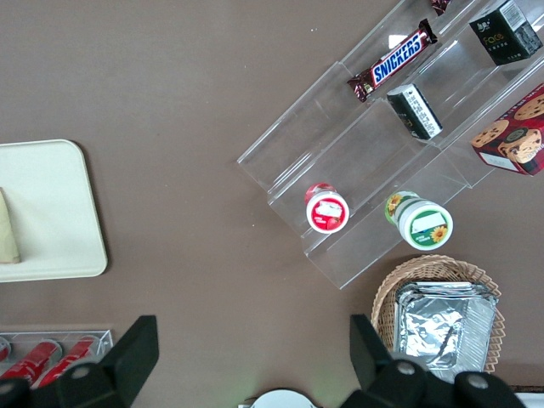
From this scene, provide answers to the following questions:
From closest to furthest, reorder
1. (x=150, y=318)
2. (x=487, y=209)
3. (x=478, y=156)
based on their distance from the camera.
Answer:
(x=150, y=318)
(x=478, y=156)
(x=487, y=209)

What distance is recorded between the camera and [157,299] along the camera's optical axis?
26.43 inches

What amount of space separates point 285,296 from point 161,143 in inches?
14.40

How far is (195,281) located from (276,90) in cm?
38.9

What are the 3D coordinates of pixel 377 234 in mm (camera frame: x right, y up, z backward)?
(166, -54, -556)

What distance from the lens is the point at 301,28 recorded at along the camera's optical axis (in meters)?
0.532

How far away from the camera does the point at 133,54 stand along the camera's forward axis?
0.551 metres

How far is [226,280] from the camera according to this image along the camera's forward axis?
0.655 m

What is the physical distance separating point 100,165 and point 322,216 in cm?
43.1

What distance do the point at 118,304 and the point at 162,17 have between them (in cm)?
53.5

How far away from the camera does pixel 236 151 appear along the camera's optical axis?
23.12 inches

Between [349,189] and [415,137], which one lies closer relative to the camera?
[415,137]

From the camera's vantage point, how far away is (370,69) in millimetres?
478

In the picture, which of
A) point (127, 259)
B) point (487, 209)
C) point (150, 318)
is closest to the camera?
point (150, 318)

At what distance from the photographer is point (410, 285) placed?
0.609m

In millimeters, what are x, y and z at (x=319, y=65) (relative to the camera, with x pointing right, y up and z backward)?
(68, 221, -546)

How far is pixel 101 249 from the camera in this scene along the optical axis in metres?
0.641

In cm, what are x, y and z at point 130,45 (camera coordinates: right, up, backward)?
(-23.6, 25.2, -54.7)

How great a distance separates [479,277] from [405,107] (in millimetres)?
354

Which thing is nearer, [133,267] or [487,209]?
[487,209]

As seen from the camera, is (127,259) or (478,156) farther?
(127,259)

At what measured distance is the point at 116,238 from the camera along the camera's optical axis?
64.0 centimetres

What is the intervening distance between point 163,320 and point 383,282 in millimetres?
436
